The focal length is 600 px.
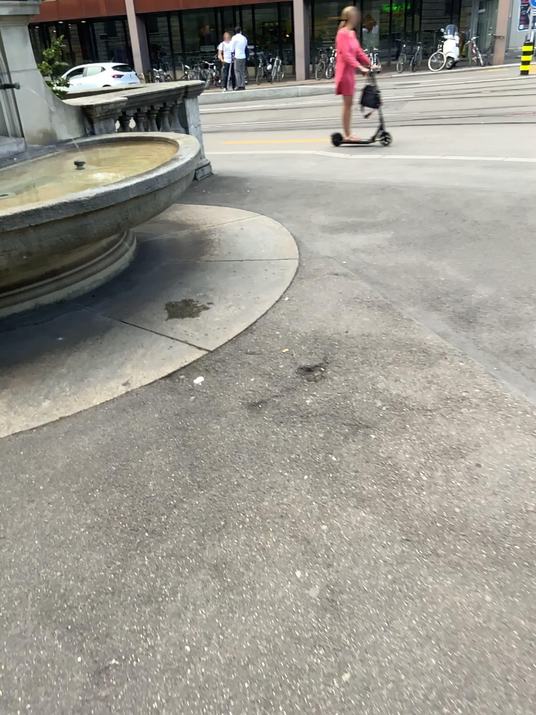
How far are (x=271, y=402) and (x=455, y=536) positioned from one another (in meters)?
1.07

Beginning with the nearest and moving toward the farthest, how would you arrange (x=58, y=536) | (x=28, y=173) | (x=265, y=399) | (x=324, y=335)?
(x=58, y=536) < (x=265, y=399) < (x=324, y=335) < (x=28, y=173)

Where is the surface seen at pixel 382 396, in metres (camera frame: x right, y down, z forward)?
(0.53, 0.22, 2.75)

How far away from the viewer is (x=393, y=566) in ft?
6.17

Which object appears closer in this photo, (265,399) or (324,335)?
(265,399)

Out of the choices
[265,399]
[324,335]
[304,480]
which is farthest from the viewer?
[324,335]

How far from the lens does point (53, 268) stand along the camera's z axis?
3.84 m

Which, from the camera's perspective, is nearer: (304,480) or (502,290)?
(304,480)

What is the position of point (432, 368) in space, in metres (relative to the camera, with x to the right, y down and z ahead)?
(0.82, 0.09, 2.94)

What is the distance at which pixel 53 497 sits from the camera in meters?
2.26

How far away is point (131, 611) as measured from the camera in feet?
5.88

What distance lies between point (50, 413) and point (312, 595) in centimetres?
156

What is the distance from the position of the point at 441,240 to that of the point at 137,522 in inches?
133

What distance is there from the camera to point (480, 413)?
2.57m

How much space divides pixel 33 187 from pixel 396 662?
3725mm

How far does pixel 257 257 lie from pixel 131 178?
3.94ft

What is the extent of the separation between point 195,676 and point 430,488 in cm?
105

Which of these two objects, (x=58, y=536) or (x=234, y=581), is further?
(x=58, y=536)

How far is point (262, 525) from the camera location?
6.82 ft

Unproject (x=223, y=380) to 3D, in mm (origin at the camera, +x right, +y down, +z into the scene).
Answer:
(-217, 150, 2984)

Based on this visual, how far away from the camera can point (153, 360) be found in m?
3.19

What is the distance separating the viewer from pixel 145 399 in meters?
2.85

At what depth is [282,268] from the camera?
14.2 ft
